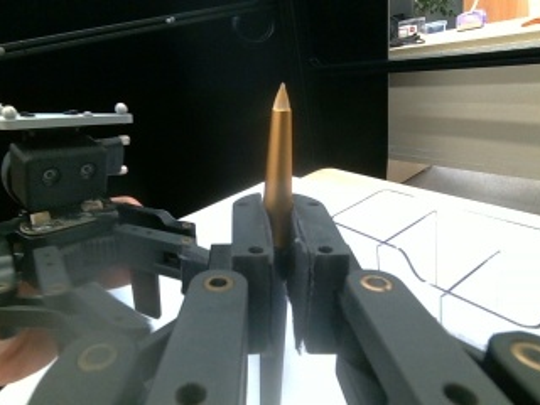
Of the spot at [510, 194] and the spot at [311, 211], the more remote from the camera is the spot at [510, 194].
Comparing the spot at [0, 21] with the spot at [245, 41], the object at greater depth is the spot at [245, 41].
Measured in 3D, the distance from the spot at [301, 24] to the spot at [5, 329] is 1.44 m.
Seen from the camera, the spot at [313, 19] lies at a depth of 1.35 m.
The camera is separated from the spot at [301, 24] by 1.37 m.
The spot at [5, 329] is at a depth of 0.13 m.
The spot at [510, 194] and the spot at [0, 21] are 1.95 m apart.
